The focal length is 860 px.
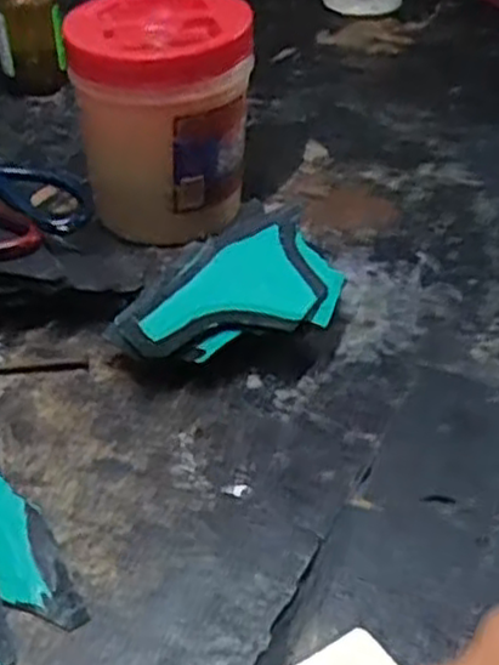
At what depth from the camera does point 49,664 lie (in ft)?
1.187

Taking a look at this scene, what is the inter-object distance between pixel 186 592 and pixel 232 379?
0.146 metres

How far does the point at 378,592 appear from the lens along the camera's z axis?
391 mm

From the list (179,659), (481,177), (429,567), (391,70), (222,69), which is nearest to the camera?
(179,659)

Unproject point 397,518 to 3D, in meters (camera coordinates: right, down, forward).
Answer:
(0.072, 0.091, 0.426)

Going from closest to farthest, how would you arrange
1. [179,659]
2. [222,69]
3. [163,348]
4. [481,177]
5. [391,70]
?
[179,659], [163,348], [222,69], [481,177], [391,70]

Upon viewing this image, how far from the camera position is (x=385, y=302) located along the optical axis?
1.852 ft

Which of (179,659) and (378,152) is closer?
(179,659)

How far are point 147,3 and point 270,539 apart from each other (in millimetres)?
375

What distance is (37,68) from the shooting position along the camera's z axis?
782 mm

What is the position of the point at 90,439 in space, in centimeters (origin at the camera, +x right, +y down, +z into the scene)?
(-8.7, 5.9, 46.5)

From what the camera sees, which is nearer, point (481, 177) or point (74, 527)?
point (74, 527)

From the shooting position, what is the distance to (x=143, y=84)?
0.531m

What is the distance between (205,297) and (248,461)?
99 mm

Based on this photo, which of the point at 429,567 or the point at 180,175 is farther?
the point at 180,175

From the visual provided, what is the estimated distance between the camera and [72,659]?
0.364m

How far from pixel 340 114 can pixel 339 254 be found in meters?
0.221

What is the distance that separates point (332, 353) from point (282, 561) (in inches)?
6.22

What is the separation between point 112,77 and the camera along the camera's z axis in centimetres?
53.3

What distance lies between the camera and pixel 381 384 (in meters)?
0.503

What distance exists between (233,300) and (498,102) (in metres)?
0.417

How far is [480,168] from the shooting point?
2.342ft

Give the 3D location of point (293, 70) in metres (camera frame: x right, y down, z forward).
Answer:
(0.040, -0.244, 0.827)
